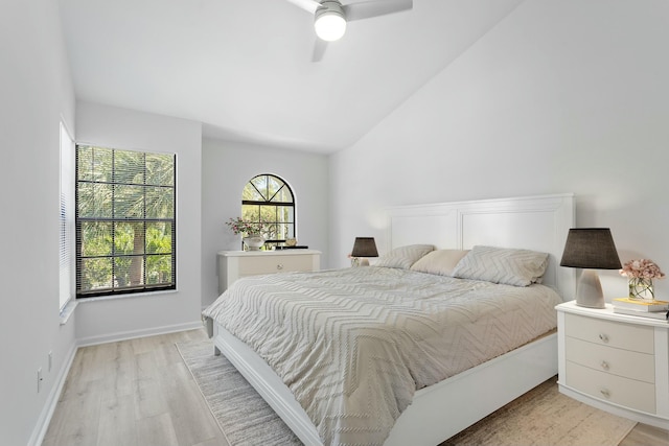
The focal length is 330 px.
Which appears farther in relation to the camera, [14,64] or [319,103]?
[319,103]

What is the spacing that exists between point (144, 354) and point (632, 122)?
4476 mm

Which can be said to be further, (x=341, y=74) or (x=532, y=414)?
(x=341, y=74)

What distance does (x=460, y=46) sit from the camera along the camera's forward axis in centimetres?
353

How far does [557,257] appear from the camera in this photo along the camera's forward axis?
2787mm

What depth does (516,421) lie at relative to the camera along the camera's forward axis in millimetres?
1992

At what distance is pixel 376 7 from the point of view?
2.23 metres

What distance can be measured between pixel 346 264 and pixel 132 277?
288 centimetres

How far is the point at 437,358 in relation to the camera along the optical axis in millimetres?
1636

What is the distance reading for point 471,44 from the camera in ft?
11.5

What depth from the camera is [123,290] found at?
361 centimetres

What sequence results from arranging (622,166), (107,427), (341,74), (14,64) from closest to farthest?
(14,64) → (107,427) → (622,166) → (341,74)

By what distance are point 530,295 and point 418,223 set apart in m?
1.76

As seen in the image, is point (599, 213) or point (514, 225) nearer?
point (599, 213)

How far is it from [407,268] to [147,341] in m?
2.84

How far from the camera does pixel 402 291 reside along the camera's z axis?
236cm

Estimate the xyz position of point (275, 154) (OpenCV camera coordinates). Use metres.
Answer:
(-0.91, -1.07, 5.14)

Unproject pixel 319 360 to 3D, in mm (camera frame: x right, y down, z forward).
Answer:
(-70, 641, 1545)

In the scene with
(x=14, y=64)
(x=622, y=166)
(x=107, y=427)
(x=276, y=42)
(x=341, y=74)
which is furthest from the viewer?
(x=341, y=74)

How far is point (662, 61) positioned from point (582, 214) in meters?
1.16

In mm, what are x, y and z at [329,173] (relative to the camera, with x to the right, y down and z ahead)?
(-81, -841, 5695)

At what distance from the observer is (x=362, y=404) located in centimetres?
133

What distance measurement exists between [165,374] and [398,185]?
3299mm
